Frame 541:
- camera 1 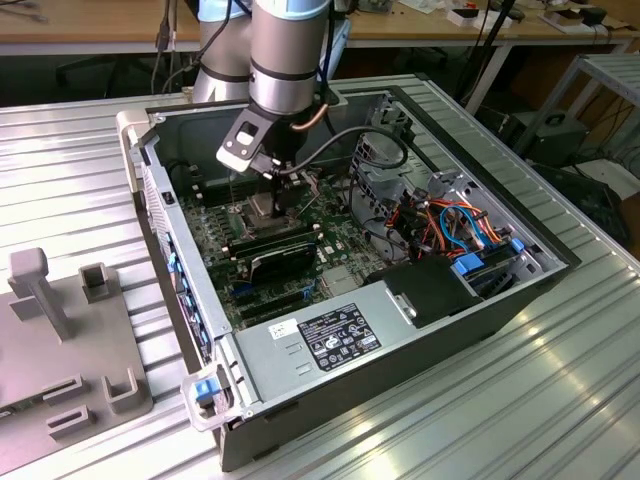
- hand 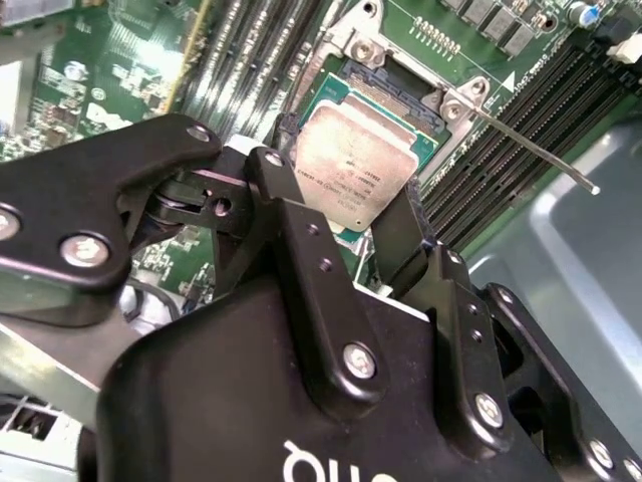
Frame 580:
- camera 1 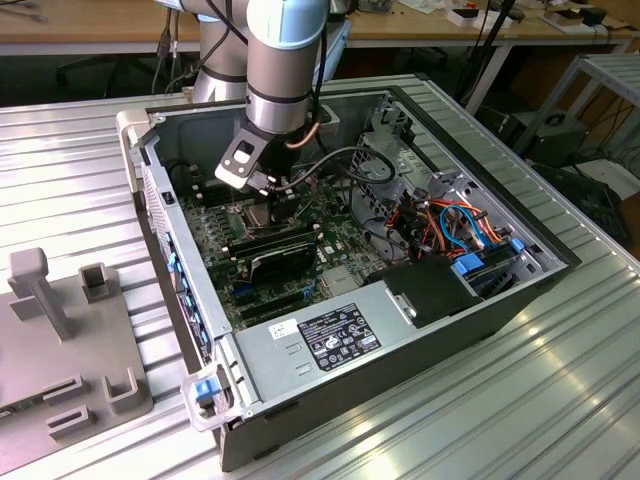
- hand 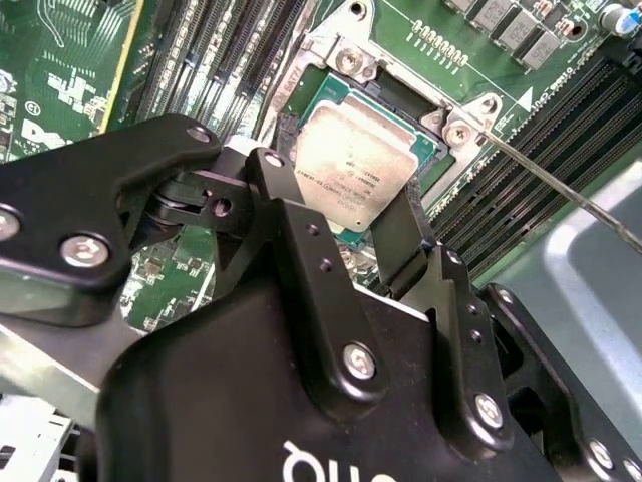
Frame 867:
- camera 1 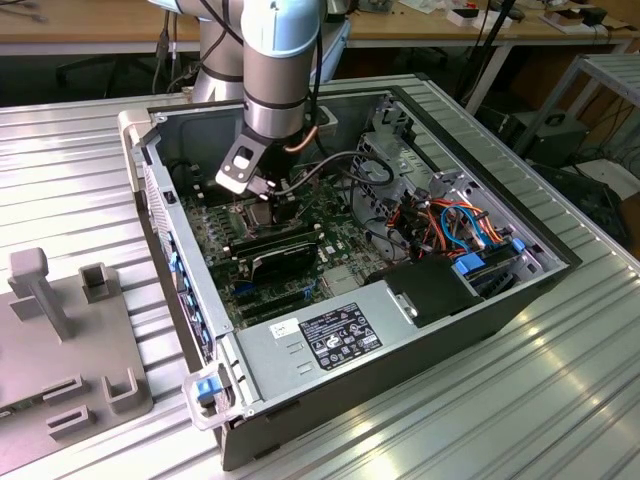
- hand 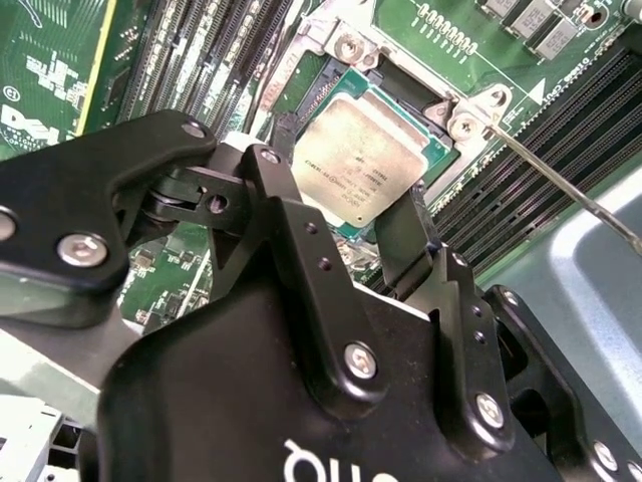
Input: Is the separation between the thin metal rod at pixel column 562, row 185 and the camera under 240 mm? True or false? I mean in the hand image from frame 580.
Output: True.
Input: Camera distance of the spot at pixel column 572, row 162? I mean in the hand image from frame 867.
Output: Approx. 142 mm.
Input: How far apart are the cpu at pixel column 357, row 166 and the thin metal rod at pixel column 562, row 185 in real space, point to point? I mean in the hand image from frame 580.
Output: Approx. 66 mm.
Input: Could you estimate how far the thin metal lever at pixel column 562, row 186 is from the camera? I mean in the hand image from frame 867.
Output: Approx. 102 mm.
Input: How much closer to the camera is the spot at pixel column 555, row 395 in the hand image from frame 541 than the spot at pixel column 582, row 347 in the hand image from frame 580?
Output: 40 mm.
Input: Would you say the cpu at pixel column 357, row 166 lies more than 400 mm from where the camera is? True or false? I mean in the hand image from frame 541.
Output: False.
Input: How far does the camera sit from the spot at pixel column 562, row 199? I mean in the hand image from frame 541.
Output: Approx. 191 mm.
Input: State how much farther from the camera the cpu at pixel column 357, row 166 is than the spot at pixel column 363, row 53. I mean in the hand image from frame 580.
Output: Approx. 20 mm.
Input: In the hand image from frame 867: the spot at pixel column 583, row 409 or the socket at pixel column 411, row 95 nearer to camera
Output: The spot at pixel column 583, row 409.
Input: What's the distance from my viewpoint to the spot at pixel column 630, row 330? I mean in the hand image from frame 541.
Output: Approx. 138 mm.
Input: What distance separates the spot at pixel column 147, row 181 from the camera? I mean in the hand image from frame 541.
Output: Approx. 86 mm.
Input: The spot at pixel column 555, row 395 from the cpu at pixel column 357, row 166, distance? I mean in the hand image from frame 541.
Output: Approx. 92 mm.
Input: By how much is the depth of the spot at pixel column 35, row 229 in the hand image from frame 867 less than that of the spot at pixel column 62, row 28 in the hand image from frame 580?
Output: 67 mm.
